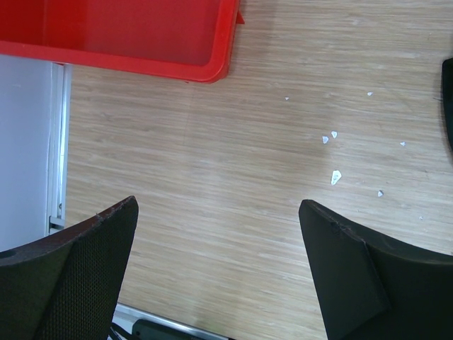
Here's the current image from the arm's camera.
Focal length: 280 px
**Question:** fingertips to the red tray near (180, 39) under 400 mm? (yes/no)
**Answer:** yes

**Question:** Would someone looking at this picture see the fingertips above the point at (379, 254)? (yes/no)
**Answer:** yes

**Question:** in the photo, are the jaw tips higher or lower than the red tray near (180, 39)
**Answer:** lower

